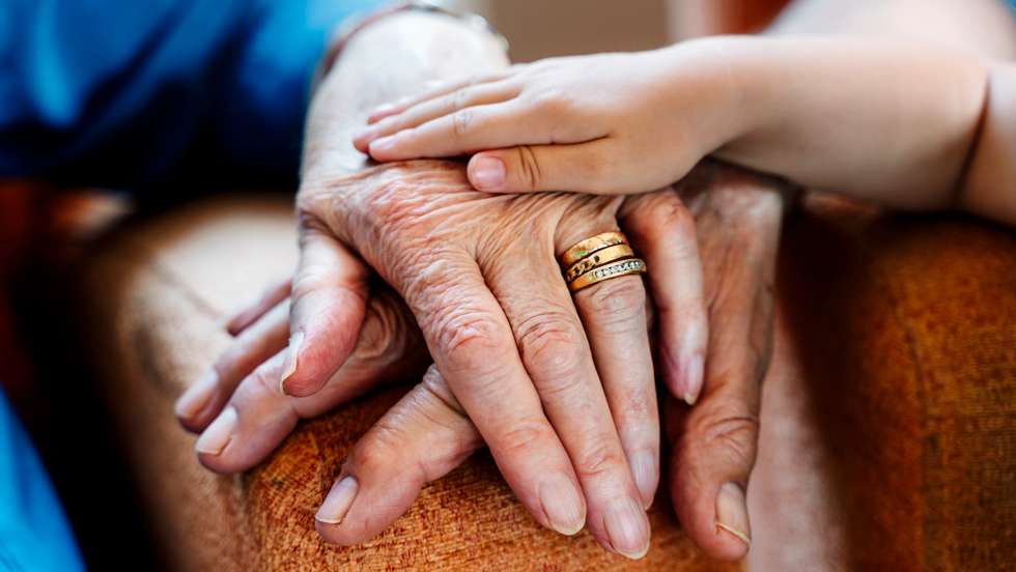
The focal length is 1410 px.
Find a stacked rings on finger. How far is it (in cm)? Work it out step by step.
Pixel: (599, 260)
Edges: (561, 269), (633, 252)
Size in pixels = √((633 - 561)² + (269 - 252)²) = 74 px
Actual size ≈ 2.1 cm
Depth = focal length · actual size / size in pixels = 1410 · 2.1 / 74 = 40.0 cm
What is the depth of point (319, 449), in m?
0.38
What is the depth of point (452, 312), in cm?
37.5
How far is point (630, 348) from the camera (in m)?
0.39
